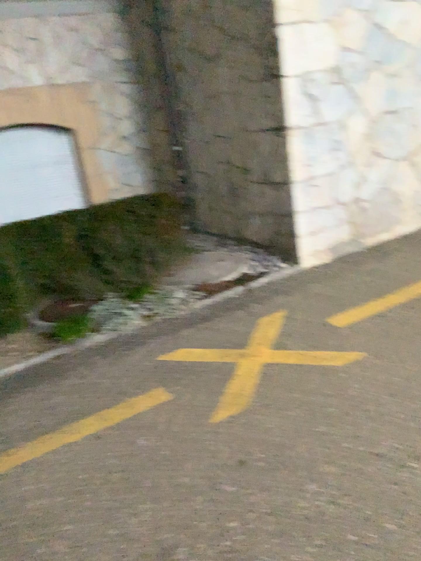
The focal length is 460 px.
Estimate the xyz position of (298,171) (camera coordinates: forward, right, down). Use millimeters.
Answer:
(3965, 757, -883)

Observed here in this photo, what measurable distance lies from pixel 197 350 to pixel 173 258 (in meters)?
1.65

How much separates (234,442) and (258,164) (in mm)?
2573

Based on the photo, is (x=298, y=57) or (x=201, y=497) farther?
(x=298, y=57)

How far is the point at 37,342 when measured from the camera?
3.31 m

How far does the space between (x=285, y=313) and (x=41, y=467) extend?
5.89ft

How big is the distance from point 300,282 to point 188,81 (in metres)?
2.29

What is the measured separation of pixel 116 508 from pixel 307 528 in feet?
2.50

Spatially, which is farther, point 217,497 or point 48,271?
point 48,271

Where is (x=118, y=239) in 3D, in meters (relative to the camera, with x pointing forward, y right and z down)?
(4.35, -0.85, -0.33)

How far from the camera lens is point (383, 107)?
395cm

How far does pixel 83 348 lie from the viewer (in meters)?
3.23

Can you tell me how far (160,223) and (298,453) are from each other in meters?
2.94

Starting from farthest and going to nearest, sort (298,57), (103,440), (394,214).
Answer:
(394,214), (298,57), (103,440)

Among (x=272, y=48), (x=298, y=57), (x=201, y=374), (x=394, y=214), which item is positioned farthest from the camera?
(x=394, y=214)

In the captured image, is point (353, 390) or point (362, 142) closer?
point (353, 390)

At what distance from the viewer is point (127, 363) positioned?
300 centimetres

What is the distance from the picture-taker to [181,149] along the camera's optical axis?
16.4 feet

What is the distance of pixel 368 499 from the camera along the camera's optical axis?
1.75 meters

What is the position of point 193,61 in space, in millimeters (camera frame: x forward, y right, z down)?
(4340, -155, -1990)

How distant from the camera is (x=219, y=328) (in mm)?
3273

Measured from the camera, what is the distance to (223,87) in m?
4.01

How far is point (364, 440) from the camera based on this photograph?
2.04 m
